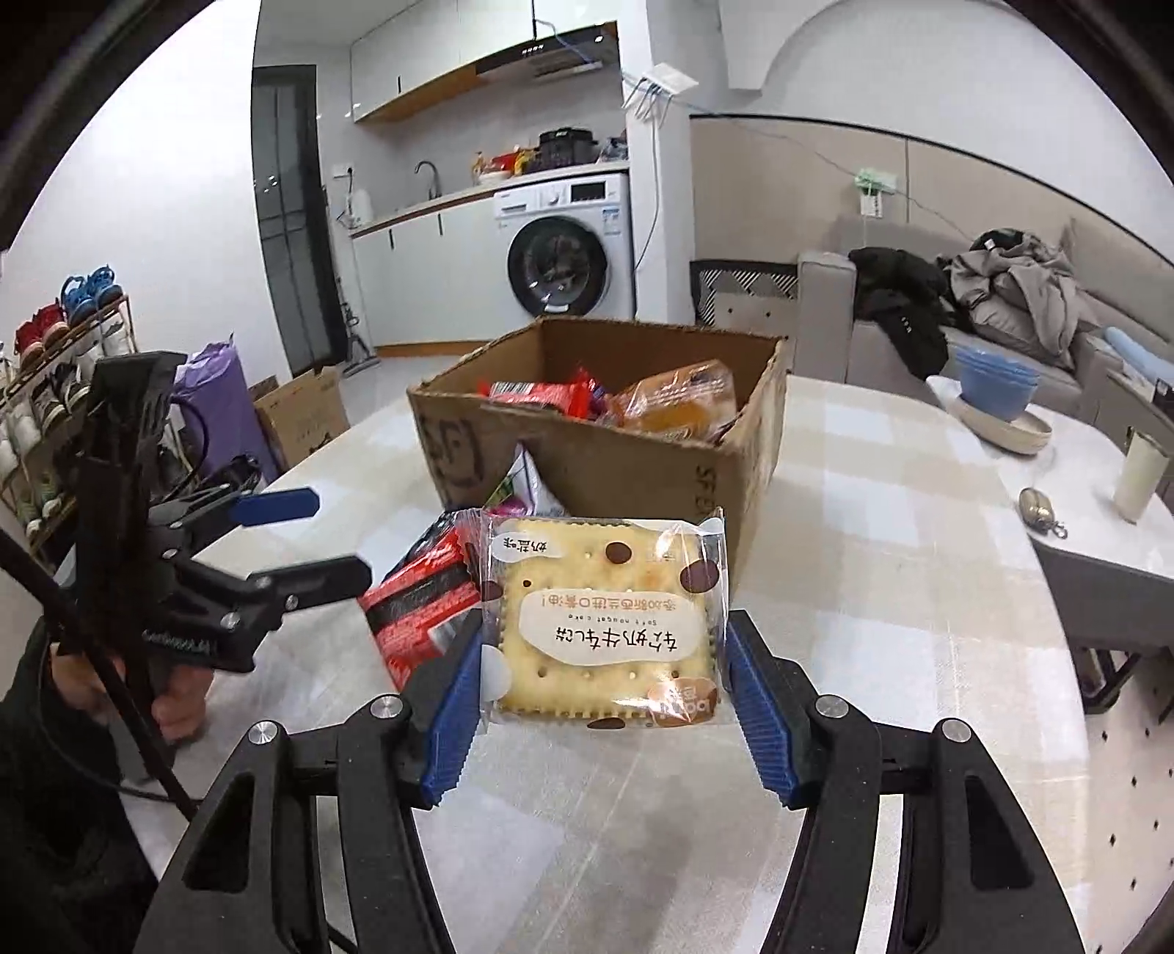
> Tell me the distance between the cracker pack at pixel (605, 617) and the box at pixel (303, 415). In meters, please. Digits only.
1.78
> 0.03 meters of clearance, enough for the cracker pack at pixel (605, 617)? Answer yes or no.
no
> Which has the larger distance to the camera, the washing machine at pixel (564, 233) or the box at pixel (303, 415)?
washing machine
